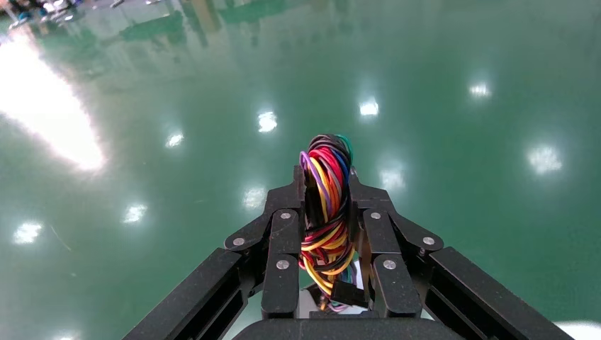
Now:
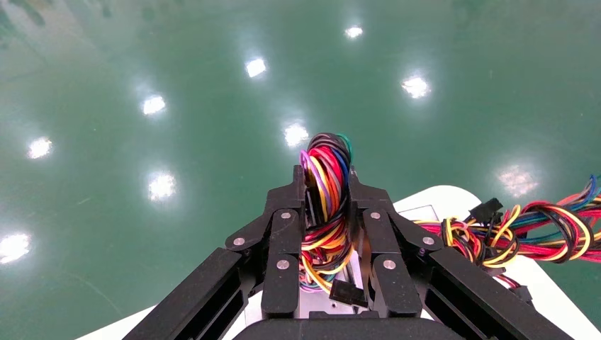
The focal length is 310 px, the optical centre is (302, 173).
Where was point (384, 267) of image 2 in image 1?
on the gripper
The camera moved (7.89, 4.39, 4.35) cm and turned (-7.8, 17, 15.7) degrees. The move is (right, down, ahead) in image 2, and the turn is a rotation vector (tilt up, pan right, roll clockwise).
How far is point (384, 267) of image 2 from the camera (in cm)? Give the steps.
In image 1: it moves with the camera, so can't triangulate
Depth by eye ≈ 8.7 cm
